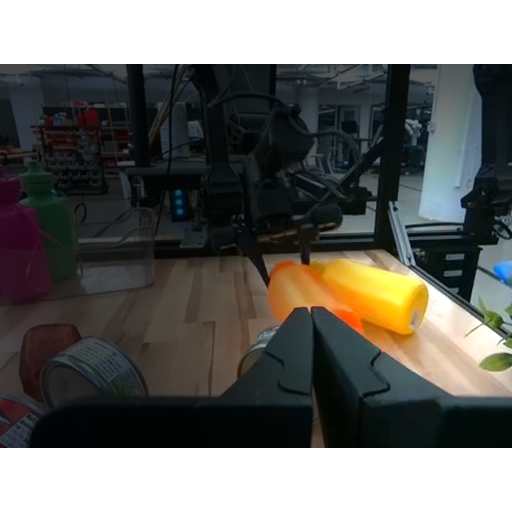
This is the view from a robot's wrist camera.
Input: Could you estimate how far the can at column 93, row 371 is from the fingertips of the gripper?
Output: about 22.3 centimeters
